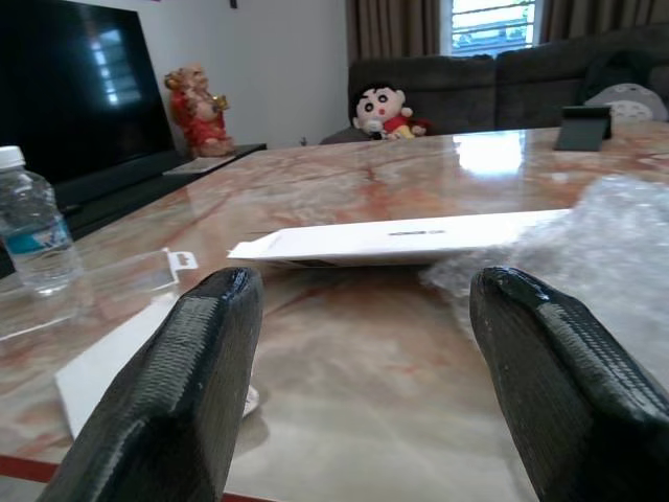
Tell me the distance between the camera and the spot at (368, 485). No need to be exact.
About 184 mm
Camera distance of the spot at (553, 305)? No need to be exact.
About 72 mm
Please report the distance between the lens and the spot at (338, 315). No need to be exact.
About 305 mm
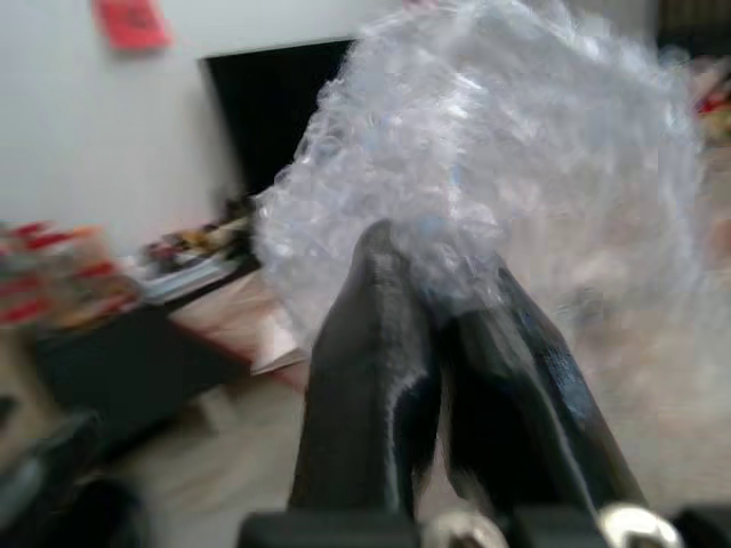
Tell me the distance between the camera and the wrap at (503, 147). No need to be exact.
About 101 mm
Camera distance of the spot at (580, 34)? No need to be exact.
About 97 mm
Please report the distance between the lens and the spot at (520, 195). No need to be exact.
About 100 mm
